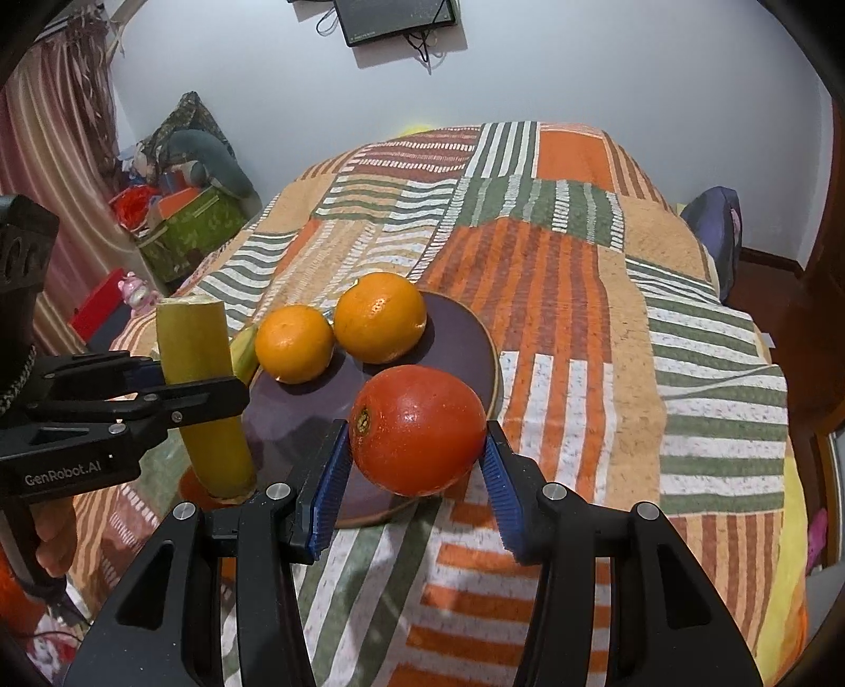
Query: Someone directly in front of the camera, looking back at it, wants to face the dark round plate at (285,420). Should they turn left or right?
Result: Right.
Query: In the picture, is moving to the dark round plate at (285,420) from the centre a move towards or away from the right edge?
Result: Away from.
